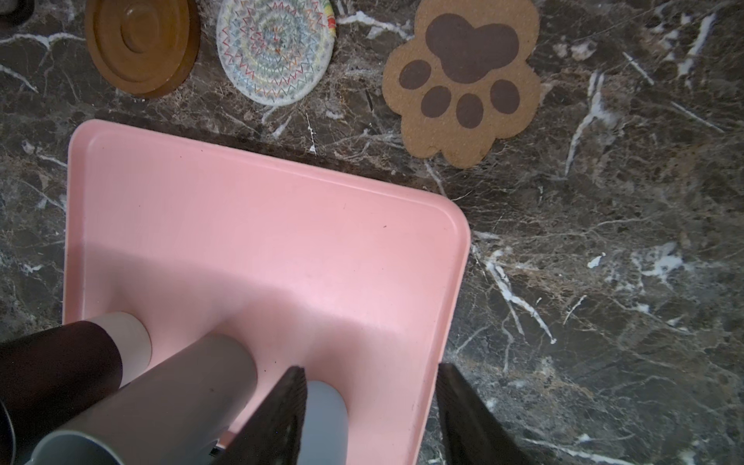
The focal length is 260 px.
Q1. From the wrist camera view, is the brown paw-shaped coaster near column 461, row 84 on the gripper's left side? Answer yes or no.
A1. no

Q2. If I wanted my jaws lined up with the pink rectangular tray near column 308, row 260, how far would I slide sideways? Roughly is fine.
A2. Should be 6 centimeters left.

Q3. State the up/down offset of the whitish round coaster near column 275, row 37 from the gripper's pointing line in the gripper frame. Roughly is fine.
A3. That's 13 centimeters up, gripper frame.

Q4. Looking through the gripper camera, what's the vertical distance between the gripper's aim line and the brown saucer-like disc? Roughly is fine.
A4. You need 13 centimeters up.

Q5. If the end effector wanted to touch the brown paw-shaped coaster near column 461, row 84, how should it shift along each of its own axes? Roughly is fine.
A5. You'd move 7 centimeters right, 9 centimeters up and 16 centimeters forward.

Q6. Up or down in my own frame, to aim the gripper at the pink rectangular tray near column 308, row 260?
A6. In the gripper frame, pointing straight at the pink rectangular tray near column 308, row 260 requires the gripper to move down.

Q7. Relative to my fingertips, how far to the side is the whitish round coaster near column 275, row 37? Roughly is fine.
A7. Around 8 centimeters left.

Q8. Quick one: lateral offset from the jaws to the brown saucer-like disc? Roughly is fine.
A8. Best guess: 21 centimeters left.

